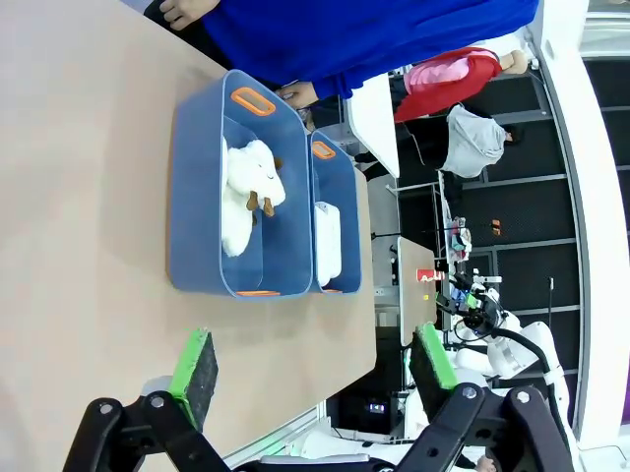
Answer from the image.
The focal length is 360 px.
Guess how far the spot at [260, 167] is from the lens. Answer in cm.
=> 44.4 cm
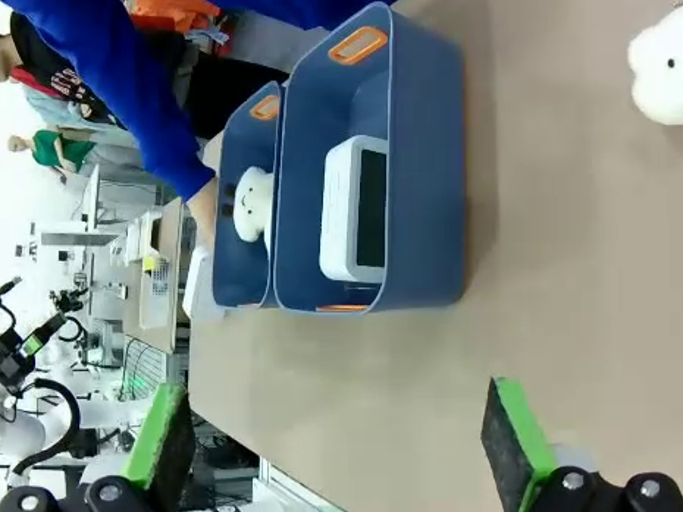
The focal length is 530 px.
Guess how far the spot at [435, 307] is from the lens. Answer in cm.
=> 48.6 cm
